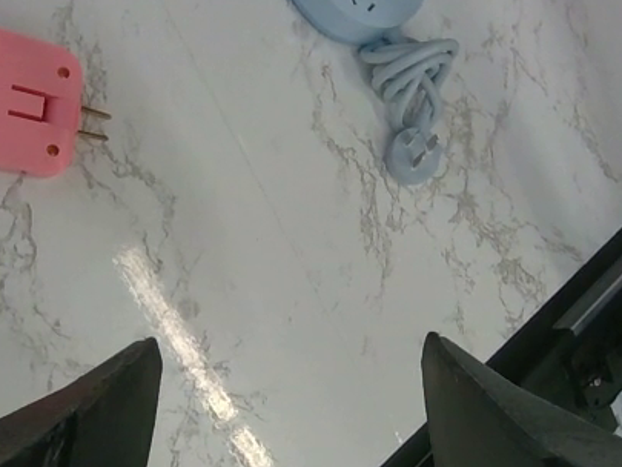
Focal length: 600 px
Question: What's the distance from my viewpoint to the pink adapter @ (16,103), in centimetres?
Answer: 28.9 cm

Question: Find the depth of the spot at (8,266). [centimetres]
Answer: 29.4 cm

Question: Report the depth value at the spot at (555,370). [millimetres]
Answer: 508 mm

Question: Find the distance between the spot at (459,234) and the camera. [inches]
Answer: 18.2 in

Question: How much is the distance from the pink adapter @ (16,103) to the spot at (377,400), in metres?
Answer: 0.284 m

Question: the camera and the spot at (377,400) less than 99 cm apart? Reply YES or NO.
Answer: YES

